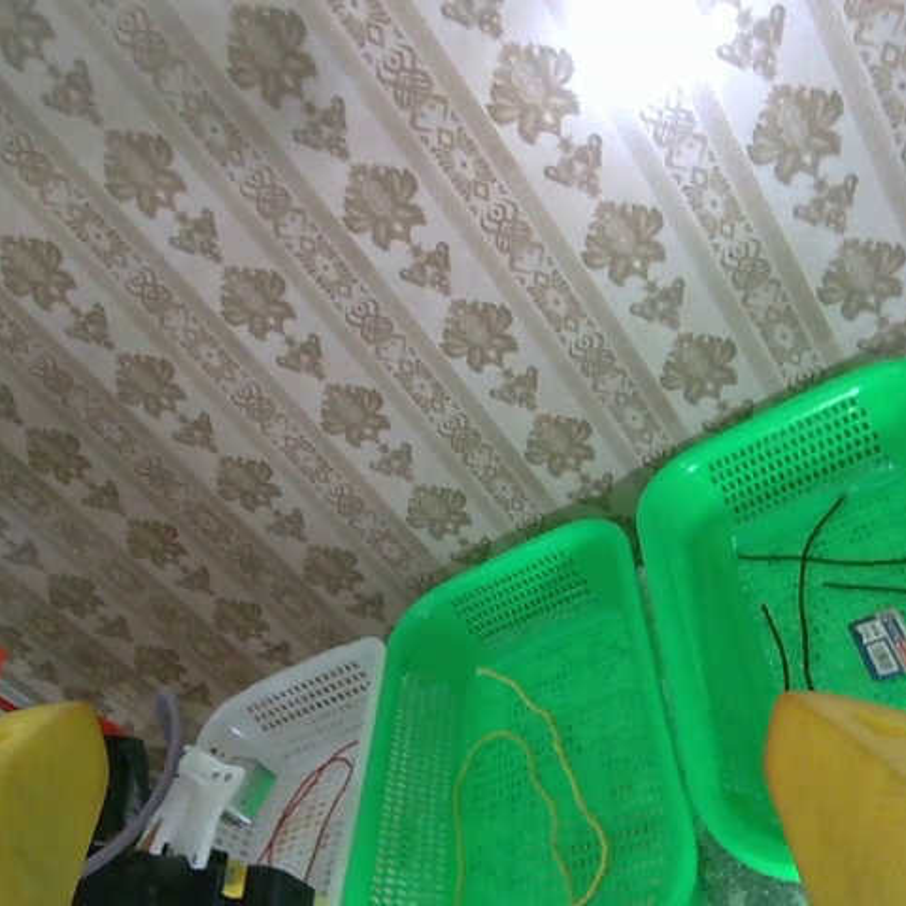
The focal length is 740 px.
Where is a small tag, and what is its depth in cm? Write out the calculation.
Location: (884, 640)
Endpoints: (874, 616), (901, 674)
Apparent span = √((901 − 874)² + (674 − 616)²) = 64 px
True span ≈ 4.6 cm
Depth = focal length × true span ÷ apparent span = 740 × 4.6 ÷ 64 = 53.2 cm
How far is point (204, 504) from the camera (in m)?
0.762
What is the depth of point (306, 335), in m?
0.651
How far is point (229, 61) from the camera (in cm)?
53.8
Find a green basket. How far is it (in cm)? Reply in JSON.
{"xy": [548, 614], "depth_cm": 73.2}
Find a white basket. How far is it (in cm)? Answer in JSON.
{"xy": [289, 721], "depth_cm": 82.2}
